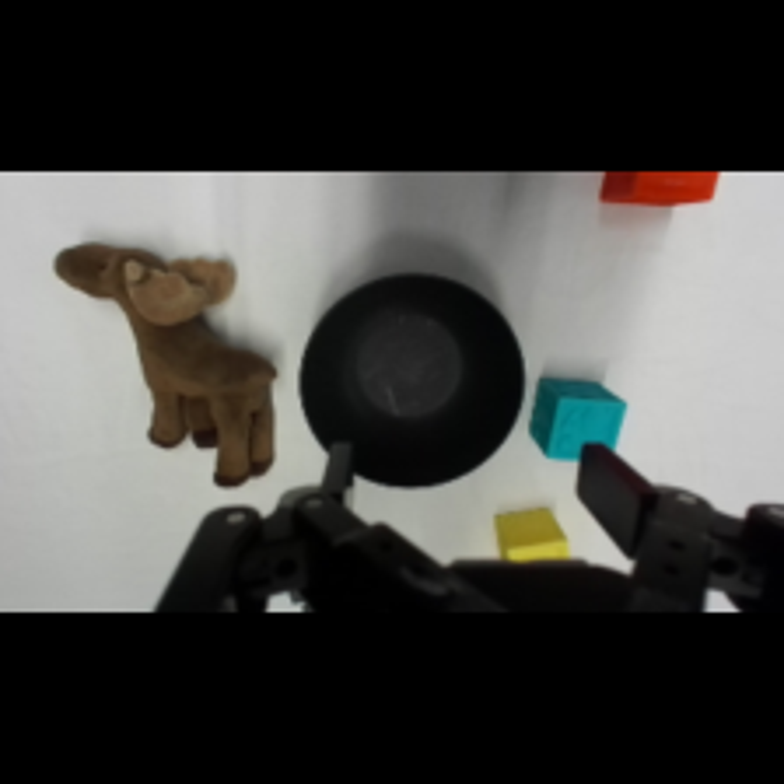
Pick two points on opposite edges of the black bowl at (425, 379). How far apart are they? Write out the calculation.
Real span ≈ 17.3 cm
Edges: (302, 381), (523, 381)
Apparent span = 523 − 302 = 221 px
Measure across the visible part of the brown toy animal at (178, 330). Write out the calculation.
Real span ≈ 21.5 cm
Edges: (132, 249), (260, 475)
Apparent span = √((260 − 132)² + (475 − 249)²) = 260 px
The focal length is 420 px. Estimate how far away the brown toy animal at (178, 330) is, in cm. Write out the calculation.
Distance from the camera = focal length × real span ÷ apparent span = 420 × 21.5 ÷ 260 = 34.7 cm
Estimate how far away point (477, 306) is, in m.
0.314
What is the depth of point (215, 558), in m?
0.089
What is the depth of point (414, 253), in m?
0.353
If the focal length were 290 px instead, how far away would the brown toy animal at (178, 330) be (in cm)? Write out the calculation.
Distance from the camera = focal length × real span ÷ apparent span = 290 × 21.5 ÷ 260 = 24.0 cm
